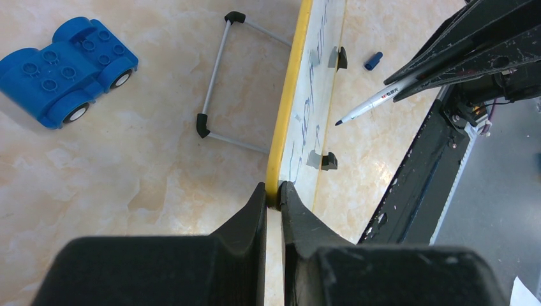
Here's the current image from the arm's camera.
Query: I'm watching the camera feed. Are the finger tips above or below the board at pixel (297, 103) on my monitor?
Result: below
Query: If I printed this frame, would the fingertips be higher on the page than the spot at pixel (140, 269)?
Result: yes
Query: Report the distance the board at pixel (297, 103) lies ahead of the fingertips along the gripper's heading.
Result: ~3.3 cm
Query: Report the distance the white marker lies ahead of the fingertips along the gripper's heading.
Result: ~11.1 cm
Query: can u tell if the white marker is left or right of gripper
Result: right
